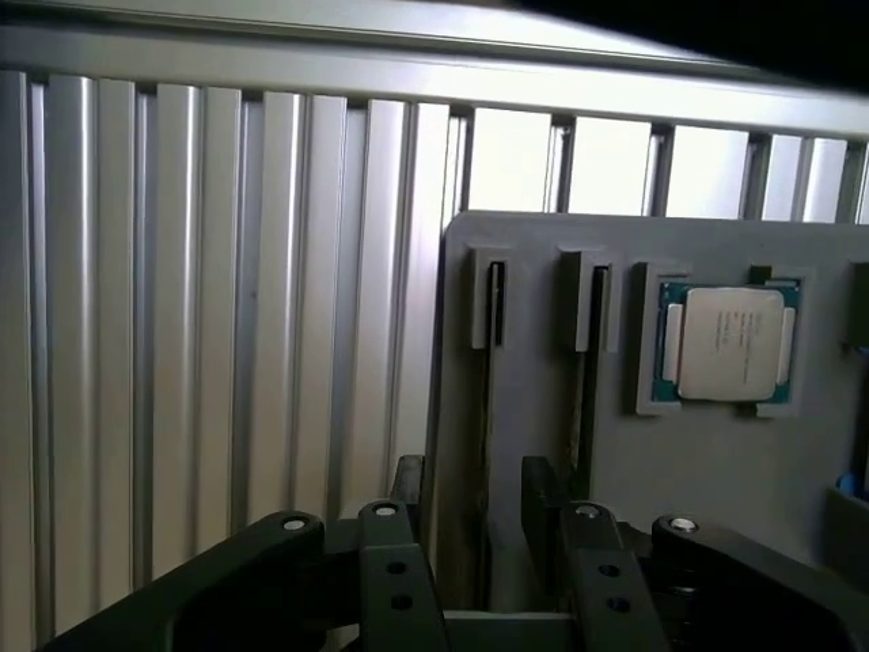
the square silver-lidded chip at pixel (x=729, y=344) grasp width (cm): 3.7
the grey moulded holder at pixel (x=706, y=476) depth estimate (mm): 218
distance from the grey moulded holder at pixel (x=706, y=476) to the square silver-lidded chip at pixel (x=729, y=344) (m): 0.059
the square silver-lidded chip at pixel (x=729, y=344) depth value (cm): 19.7
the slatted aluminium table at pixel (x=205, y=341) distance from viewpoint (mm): 213
